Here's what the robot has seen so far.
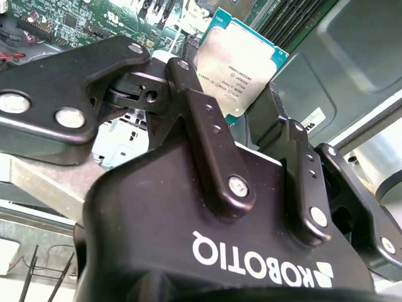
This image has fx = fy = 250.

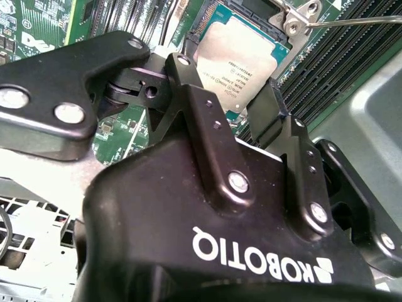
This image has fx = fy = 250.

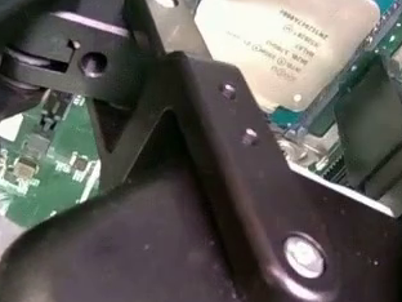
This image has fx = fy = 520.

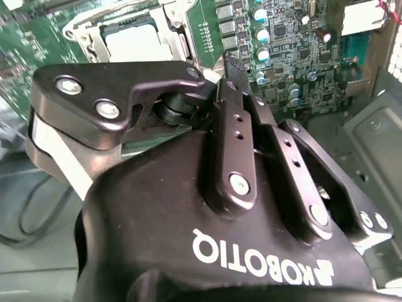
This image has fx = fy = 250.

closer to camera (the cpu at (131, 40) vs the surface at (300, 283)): The surface at (300, 283)
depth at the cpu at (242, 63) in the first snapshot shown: 5 in
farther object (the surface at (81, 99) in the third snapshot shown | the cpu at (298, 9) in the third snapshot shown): The surface at (81, 99) in the third snapshot shown
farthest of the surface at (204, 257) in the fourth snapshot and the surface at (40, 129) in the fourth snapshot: The surface at (40, 129) in the fourth snapshot
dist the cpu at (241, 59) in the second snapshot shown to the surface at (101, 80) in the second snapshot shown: 3 in
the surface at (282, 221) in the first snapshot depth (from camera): 3 in
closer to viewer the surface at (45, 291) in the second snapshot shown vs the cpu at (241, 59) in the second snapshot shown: The cpu at (241, 59) in the second snapshot shown
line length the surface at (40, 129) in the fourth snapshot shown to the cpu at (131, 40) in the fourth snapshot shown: 5 in
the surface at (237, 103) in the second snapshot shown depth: 6 in
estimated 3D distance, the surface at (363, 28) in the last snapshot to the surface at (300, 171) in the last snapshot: 5 in
